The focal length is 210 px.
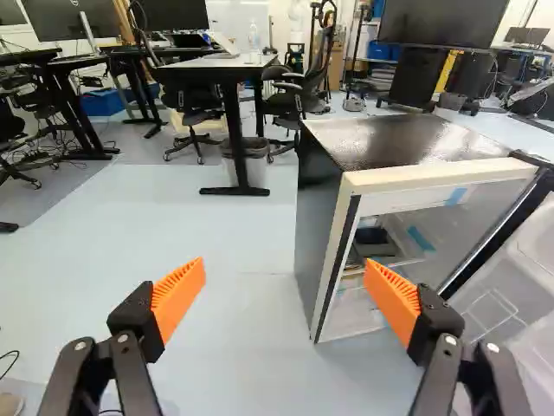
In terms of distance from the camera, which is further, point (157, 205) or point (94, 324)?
point (157, 205)

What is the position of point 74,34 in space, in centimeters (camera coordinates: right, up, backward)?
(-160.2, 138.1, -146.3)

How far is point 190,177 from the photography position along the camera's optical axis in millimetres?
1879

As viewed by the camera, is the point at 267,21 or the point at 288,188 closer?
the point at 288,188

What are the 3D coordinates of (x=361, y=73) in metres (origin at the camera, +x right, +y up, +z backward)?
(1.579, 2.975, -4.256)

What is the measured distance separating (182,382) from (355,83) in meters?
5.16

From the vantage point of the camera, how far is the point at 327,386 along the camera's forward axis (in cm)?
76.6

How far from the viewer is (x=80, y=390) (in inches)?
3.39

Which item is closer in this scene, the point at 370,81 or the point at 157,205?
the point at 157,205

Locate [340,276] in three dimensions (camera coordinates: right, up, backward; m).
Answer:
(0.152, -0.167, -0.570)

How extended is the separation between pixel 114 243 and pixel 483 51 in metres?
4.73

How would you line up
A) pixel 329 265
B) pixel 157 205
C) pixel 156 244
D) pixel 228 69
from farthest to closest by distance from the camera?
pixel 157 205 > pixel 156 244 > pixel 228 69 > pixel 329 265

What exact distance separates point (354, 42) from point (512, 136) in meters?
3.12

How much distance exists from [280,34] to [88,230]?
4.60 meters

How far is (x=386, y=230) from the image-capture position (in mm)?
828

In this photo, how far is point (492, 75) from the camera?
321.7 cm

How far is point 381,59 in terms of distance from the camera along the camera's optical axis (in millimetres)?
3696

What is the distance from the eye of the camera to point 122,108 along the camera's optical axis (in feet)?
12.49

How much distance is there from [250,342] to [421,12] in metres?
4.41

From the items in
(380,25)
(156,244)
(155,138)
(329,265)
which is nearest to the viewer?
(329,265)

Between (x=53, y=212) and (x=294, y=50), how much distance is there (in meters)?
3.18

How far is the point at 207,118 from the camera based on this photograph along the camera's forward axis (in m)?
1.91

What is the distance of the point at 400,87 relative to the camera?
3.42 m
